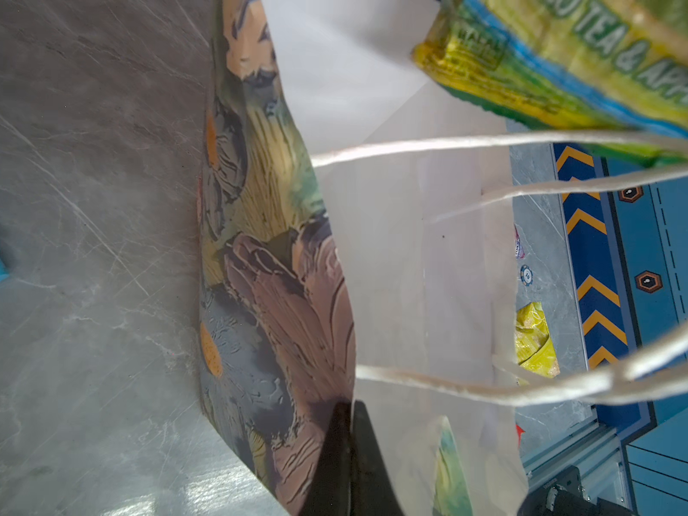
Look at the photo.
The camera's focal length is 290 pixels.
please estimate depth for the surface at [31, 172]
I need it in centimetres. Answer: 25.4 centimetres
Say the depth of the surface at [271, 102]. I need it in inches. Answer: 2.5 inches
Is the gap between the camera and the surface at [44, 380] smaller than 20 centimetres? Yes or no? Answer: no
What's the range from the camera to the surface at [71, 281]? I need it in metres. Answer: 0.257 metres
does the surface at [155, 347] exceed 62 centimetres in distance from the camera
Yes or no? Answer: no
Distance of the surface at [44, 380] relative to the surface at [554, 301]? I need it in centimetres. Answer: 78.8 centimetres
